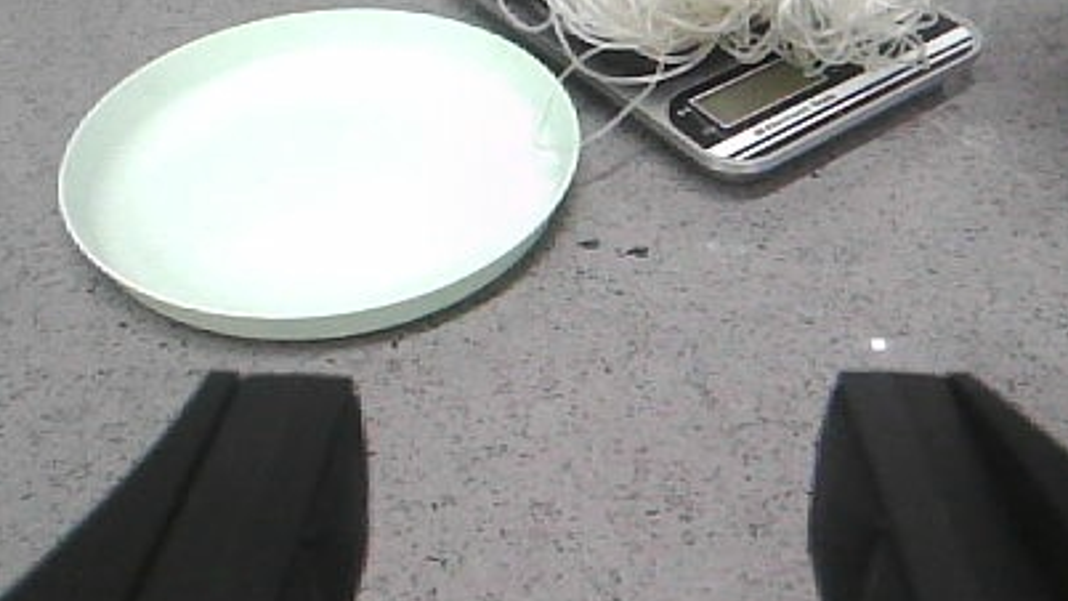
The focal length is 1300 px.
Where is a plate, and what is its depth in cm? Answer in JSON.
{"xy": [330, 171], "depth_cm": 48.1}
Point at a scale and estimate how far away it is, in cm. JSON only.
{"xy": [742, 118], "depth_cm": 48.3}
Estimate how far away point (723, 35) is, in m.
0.50
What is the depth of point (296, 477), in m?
0.10
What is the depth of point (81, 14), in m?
0.58
